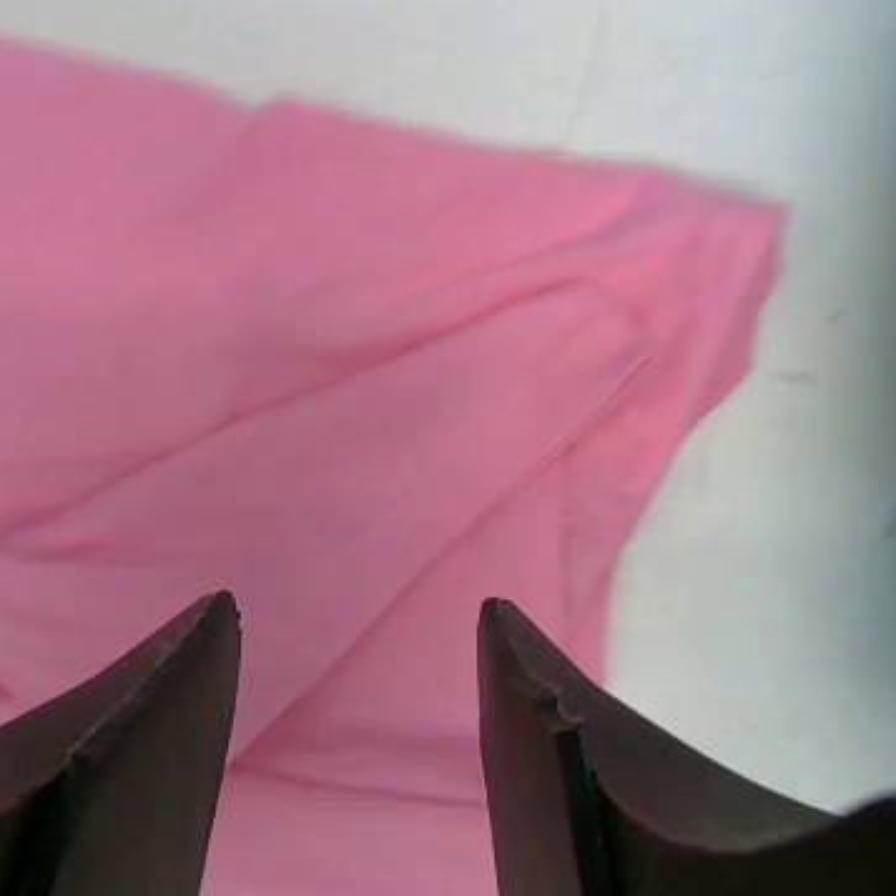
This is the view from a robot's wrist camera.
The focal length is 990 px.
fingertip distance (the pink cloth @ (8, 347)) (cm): 16.9
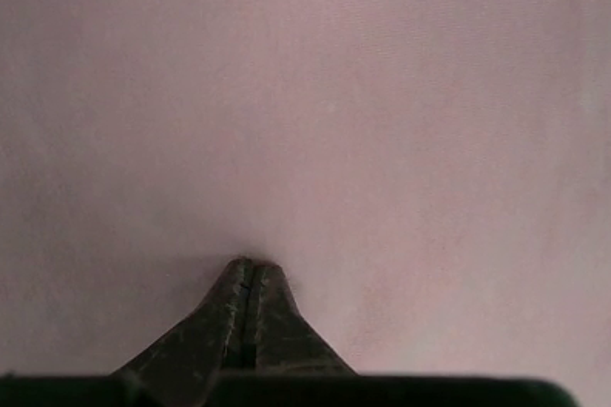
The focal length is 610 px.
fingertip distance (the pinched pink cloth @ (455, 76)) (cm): 6.9
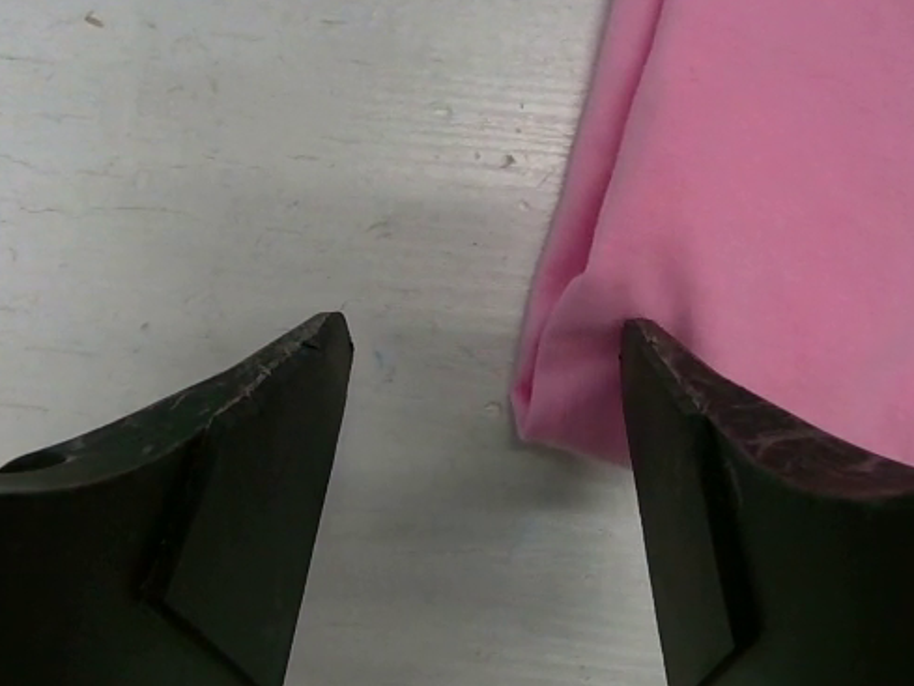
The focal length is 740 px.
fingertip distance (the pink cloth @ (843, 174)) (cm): 9.2
